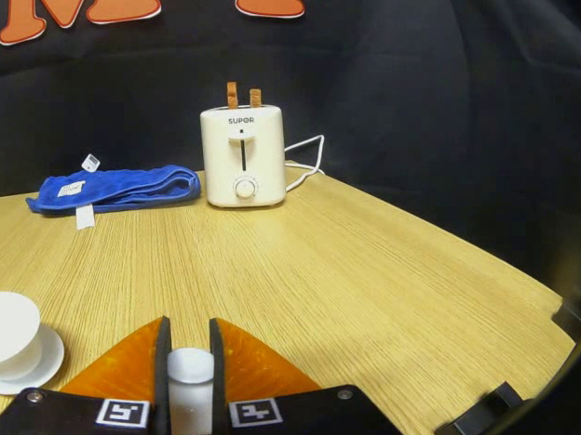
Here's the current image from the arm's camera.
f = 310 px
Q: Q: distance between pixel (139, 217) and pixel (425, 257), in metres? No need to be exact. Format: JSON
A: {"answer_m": 0.42}
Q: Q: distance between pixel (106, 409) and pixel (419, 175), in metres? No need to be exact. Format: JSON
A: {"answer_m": 0.82}
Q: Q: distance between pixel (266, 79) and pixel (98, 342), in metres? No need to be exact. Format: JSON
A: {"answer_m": 0.65}
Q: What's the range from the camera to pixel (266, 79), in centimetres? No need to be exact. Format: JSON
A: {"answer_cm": 62}
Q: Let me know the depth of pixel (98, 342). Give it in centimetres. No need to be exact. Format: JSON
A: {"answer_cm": 18}
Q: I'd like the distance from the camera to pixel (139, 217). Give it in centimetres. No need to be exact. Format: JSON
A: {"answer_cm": 44}
